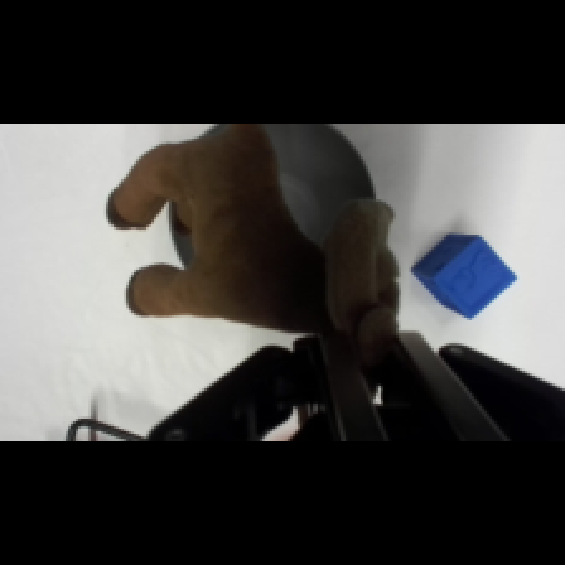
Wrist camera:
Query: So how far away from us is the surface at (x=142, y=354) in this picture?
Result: Approx. 343 mm
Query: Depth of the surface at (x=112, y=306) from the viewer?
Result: Approx. 334 mm
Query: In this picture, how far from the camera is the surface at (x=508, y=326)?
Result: Approx. 340 mm
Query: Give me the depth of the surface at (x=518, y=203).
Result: Approx. 317 mm
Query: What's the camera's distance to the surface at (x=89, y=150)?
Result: Approx. 306 mm
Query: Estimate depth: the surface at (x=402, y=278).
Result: Approx. 330 mm
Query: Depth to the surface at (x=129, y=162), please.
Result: Approx. 308 mm
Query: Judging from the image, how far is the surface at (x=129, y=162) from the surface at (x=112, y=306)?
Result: Approx. 153 mm
